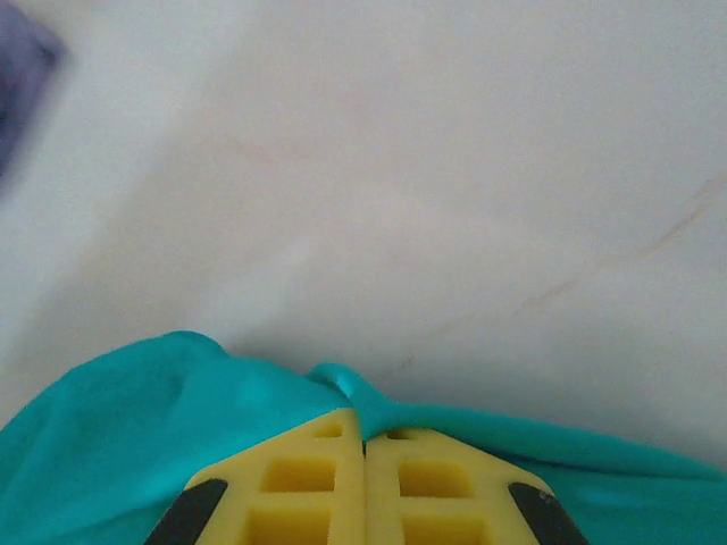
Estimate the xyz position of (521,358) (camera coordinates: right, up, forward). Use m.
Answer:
(0.057, -0.031, 0.159)

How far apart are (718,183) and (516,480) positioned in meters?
0.134

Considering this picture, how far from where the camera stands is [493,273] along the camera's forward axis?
168 millimetres

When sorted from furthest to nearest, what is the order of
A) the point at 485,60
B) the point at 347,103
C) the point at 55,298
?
the point at 55,298 > the point at 347,103 > the point at 485,60

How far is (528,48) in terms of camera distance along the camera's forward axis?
0.175 meters

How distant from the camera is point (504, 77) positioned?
177 mm

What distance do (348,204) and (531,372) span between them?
0.337 ft

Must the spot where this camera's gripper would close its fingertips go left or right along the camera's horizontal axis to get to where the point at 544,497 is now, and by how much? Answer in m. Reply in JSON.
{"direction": "right", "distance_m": 0.023}

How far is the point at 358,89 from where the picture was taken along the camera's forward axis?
208mm

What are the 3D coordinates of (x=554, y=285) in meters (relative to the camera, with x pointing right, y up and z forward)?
(0.069, -0.005, 0.158)

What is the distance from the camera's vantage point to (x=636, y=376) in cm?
14.3

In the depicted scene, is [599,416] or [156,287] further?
[156,287]

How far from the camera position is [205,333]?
0.225m

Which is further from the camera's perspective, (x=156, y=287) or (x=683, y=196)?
(x=156, y=287)

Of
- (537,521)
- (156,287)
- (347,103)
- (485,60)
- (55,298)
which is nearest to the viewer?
(537,521)

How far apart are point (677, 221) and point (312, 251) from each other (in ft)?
0.457

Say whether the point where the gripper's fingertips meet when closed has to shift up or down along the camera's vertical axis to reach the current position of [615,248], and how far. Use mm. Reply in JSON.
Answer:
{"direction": "up", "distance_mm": 42}

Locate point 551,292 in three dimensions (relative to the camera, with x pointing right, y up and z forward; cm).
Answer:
(6.8, -0.7, 15.8)

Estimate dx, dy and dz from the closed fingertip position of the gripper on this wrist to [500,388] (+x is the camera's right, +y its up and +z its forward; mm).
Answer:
(49, -8, 67)

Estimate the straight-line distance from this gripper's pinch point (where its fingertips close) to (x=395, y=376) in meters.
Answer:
0.086

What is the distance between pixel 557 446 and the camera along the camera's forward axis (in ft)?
0.397

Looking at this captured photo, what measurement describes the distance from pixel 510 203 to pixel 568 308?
4.4 cm

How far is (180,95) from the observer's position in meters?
0.263

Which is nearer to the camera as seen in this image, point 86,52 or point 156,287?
point 156,287

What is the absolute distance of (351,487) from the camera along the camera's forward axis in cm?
6.2

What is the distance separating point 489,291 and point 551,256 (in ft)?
0.083

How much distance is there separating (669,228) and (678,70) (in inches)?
2.17
